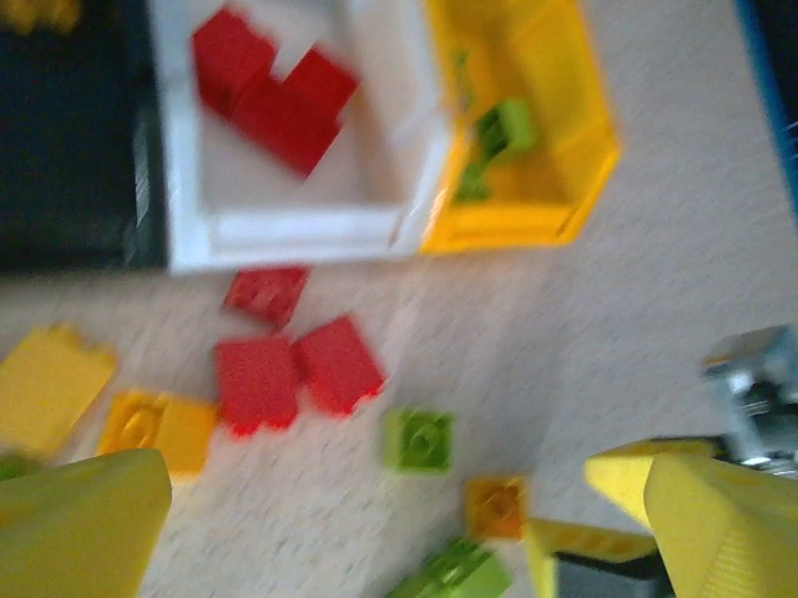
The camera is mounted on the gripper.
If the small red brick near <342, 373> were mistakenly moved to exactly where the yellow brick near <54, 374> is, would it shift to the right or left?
left

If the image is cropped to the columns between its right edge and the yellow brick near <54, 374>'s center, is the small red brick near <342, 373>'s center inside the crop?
yes

